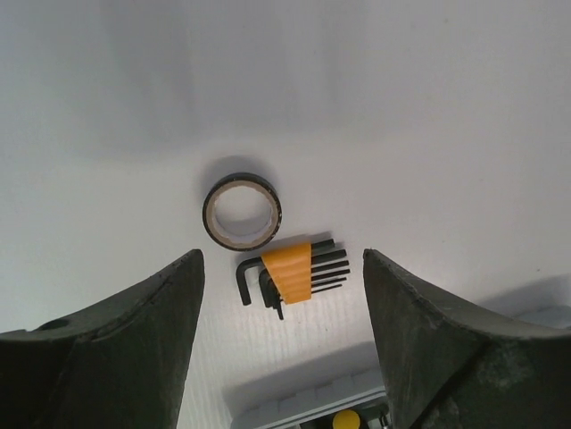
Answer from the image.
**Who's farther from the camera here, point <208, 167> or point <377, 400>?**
Point <377, 400>

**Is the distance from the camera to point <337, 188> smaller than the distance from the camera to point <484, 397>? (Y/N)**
N

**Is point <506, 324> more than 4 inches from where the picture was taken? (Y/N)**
N

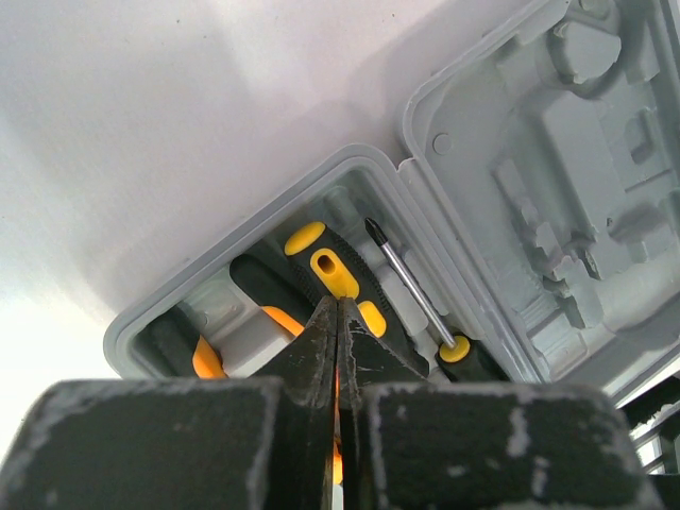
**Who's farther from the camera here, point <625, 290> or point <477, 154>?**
Point <625, 290>

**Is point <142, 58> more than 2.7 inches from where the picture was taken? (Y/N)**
Y

